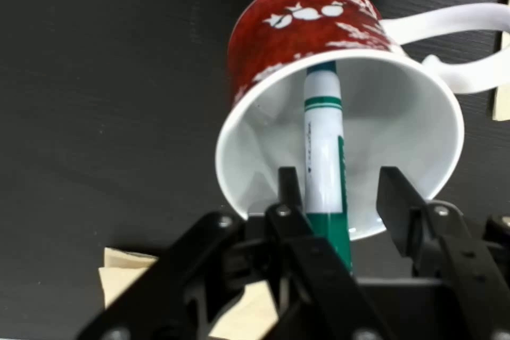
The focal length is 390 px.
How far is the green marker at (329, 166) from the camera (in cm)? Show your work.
Real span ≈ 1.7 cm
Edges: (306, 168), (345, 166)
Span in the image = √((345 - 306)² + (168 - 166)²) = 39 px
Distance from the camera = focal length × real span / span in the image = 390 × 1.7 / 39 = 17.0 cm
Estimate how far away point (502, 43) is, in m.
0.23
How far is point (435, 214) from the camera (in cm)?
12.4
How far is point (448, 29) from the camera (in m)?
0.18
